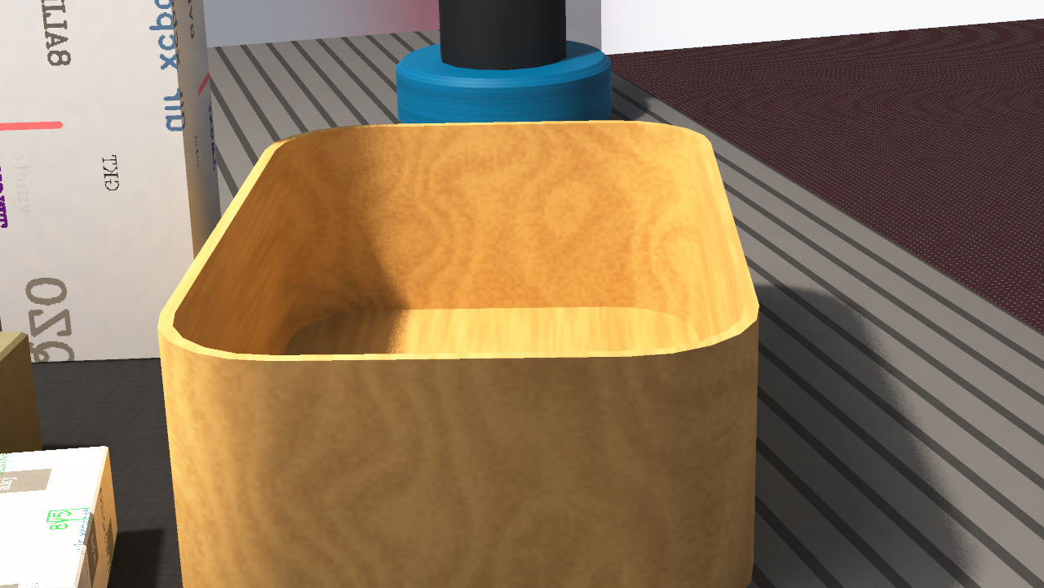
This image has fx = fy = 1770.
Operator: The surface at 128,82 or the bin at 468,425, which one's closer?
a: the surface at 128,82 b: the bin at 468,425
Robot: b: the bin at 468,425
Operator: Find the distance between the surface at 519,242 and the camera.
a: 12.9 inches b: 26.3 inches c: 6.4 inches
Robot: b: 26.3 inches
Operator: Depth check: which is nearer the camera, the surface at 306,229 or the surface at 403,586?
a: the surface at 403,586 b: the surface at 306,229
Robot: a: the surface at 403,586
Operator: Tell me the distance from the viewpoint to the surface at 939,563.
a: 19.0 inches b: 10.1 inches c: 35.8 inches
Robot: a: 19.0 inches
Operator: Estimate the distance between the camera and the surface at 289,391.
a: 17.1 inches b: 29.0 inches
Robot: a: 17.1 inches
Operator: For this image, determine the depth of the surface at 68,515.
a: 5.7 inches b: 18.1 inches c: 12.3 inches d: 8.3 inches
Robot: b: 18.1 inches
